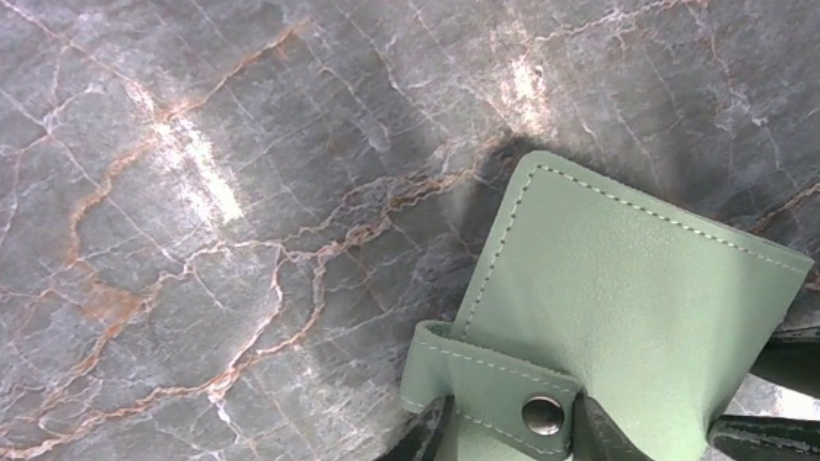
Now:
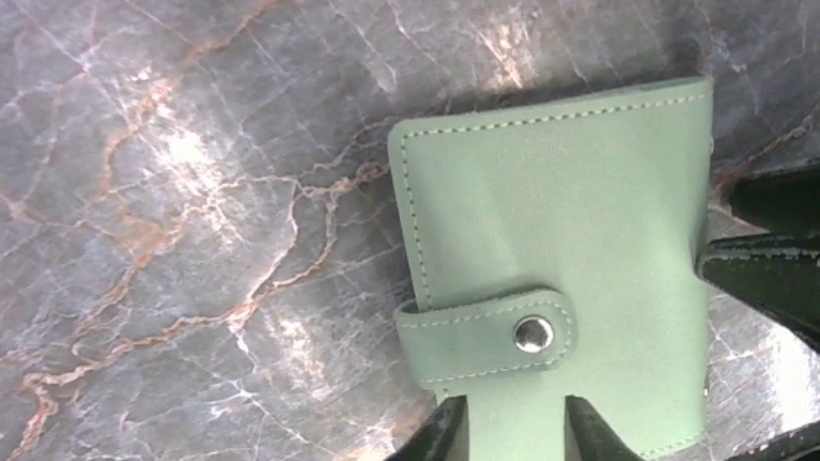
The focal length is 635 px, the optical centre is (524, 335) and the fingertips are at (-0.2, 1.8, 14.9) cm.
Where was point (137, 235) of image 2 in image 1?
[108, 304]
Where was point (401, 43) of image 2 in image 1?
[395, 99]
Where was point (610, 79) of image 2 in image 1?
[620, 135]
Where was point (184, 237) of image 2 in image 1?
[159, 305]
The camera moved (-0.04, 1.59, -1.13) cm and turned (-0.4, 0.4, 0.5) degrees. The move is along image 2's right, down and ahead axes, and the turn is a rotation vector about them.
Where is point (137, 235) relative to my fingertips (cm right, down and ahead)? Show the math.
Same point in image 1: (108, 304)
Lens distortion: small
Corrected for the turn = (108, 304) rotated by (0.4, -0.4, -0.5) degrees = (101, 303)
Shift in y = 303 - 235 = 68 px
Pixels from centre = 303 - 335 = -32 px
Depth = (focal length · move down - pixels from centre · move ahead) / shift = (635 · 1.59 - (-32) · (-1.13)) / 68 = (1009.65 - 36.16) / 68 = 973.49 / 68 = 14.3 cm
Right of the camera = (x - centre x) · depth / focal length = (137 - 524) · 14.3 / 635 = -8.7 cm
Down from the camera = (y - centre y) · depth / focal length = (235 - 335) · 14.3 / 635 = -2.3 cm
From the fingertips = (right, down, depth) - fingertips = (-8.7, -2.3, 14.3) - (-0.2, 1.8, 14.9) = (-8.5, -4.1, -0.6) cm
Would closing now pinch that exact spot? no
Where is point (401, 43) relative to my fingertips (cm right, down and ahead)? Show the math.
Same point in image 1: (395, 99)
Lens distortion: small
Corrected for the turn = (395, 99) rotated by (0.4, -0.4, -0.5) degrees = (388, 95)
Shift in y = 95 - 43 = 52 px
Pixels from centre = 95 - 335 = -240 px
Depth = (focal length · move down - pixels from centre · move ahead) / shift = (635 · 1.59 - (-240) · (-1.13)) / 52 = (1009.65 - 271.2) / 52 = 738.45 / 52 = 14.2 cm
Right of the camera = (x - centre x) · depth / focal length = (401 - 524) · 14.2 / 635 = -2.8 cm
Down from the camera = (y - centre y) · depth / focal length = (43 - 335) · 14.2 / 635 = -6.5 cm
From the fingertips = (right, down, depth) - fingertips = (-2.8, -6.5, 14.2) - (-0.2, 1.8, 14.9) = (-2.6, -8.3, -0.7) cm
Would closing now pinch that exact spot? no
